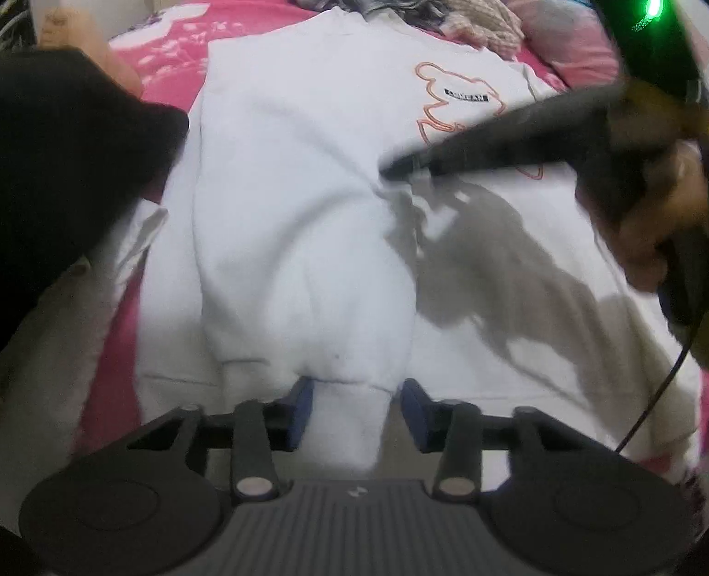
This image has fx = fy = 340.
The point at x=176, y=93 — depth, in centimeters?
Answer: Approximately 26.4 cm.
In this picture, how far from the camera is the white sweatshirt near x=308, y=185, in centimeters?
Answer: Approximately 20.8 cm.
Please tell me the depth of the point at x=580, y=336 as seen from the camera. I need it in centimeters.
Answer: Approximately 20.8 cm.
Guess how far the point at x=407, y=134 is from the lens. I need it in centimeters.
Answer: Approximately 27.0 cm.
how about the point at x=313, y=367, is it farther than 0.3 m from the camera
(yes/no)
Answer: No.
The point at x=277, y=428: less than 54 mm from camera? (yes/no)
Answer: No.
